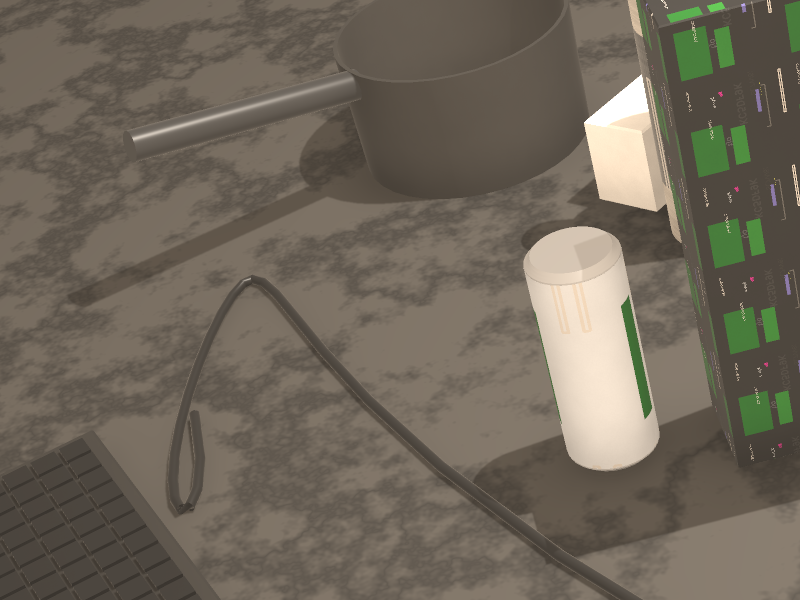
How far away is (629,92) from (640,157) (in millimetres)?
57

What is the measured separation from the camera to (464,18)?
1557mm

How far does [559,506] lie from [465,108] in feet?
1.19

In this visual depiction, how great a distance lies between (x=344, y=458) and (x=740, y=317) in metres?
0.27

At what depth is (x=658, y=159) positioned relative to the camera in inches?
52.04

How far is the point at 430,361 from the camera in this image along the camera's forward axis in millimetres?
1295

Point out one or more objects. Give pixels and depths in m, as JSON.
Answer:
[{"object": "can", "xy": [592, 347], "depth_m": 1.113}]

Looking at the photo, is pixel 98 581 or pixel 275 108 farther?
pixel 275 108

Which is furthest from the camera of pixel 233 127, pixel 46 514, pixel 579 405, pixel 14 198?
pixel 14 198

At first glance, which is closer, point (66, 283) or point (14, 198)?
point (66, 283)

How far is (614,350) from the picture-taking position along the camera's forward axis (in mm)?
1118

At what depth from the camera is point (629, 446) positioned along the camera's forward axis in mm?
1151

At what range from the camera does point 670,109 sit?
1.03 meters

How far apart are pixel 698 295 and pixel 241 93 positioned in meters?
0.65

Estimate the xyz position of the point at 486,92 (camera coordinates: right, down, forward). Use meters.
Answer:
(0.058, -0.140, 1.408)

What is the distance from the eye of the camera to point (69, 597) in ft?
3.79

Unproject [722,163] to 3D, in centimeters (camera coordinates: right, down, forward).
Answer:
(16.1, -6.8, 103.9)

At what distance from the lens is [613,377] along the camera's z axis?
1126mm
